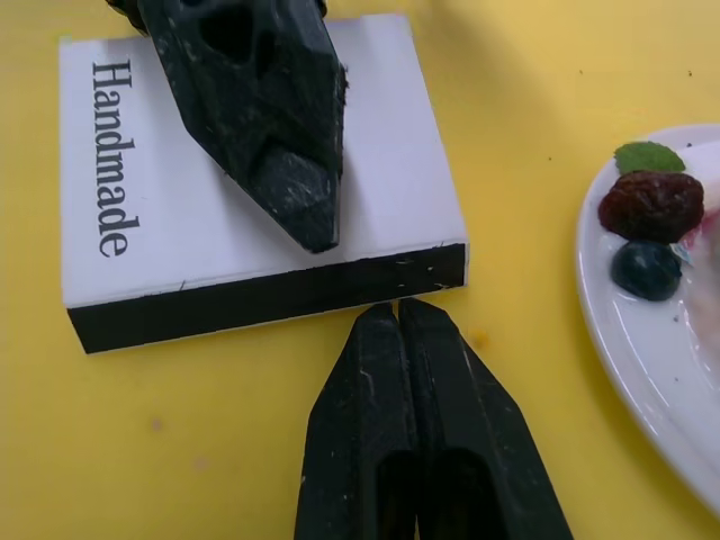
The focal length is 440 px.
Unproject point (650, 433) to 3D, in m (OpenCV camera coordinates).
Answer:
(0.059, 0.033, 0.086)

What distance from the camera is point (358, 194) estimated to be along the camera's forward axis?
9.8 cm

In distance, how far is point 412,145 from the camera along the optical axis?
103 mm

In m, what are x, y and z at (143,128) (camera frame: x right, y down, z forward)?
(-0.048, -0.031, 0.097)

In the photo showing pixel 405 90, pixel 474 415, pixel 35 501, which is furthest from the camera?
pixel 405 90

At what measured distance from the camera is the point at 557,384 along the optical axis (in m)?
0.102

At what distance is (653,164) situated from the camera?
11.9 centimetres

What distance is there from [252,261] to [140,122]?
43 mm

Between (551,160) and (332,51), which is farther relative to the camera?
(551,160)

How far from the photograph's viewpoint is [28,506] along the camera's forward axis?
0.270 ft

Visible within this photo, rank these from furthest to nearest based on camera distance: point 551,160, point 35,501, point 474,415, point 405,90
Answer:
point 551,160
point 405,90
point 35,501
point 474,415

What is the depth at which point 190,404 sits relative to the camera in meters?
0.091

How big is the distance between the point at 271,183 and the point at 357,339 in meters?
0.032

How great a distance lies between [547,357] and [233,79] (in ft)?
0.297

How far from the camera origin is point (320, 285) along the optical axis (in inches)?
3.69

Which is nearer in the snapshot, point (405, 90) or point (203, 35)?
point (203, 35)

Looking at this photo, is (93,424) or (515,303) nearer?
(93,424)

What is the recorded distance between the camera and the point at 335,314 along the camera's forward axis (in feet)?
0.324

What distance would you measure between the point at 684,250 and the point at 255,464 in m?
0.106

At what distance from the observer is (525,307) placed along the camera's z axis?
11.1 centimetres

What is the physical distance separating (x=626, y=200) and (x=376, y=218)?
2.42 inches

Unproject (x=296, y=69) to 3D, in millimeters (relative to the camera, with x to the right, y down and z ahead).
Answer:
(-10, -32, 70)

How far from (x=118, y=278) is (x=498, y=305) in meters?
0.087
